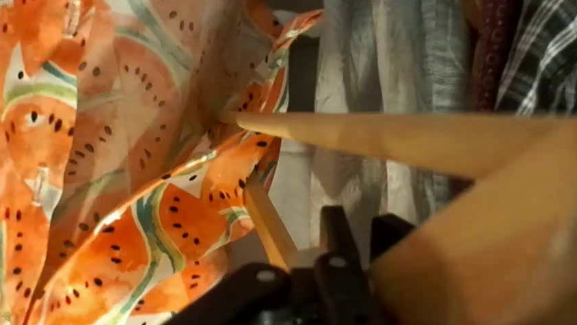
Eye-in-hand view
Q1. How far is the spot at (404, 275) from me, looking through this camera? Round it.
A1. About 0.11 metres.

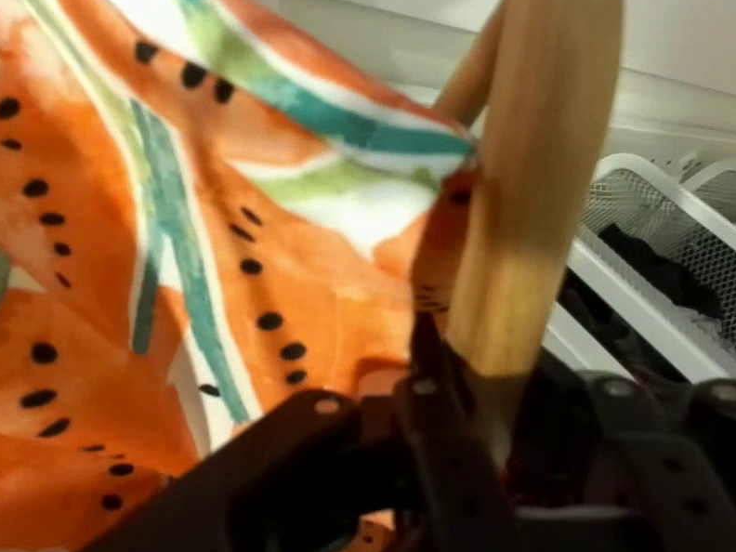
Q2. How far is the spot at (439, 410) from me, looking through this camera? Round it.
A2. About 0.12 metres.

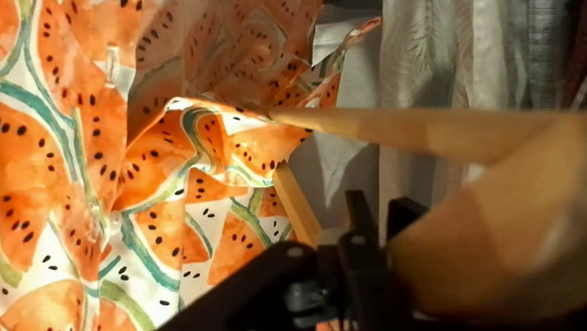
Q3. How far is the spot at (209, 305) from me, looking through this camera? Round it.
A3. About 0.10 metres.

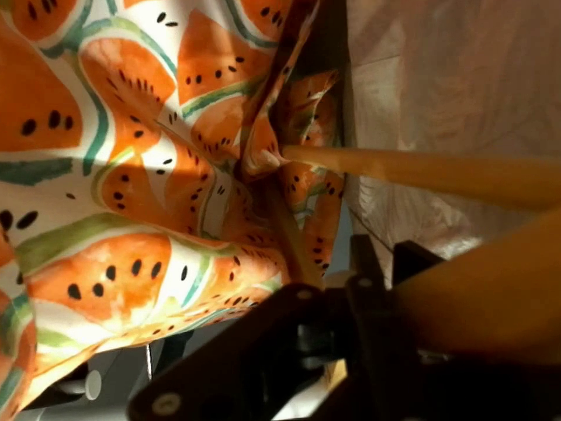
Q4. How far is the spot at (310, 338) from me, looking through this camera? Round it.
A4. About 0.12 metres.

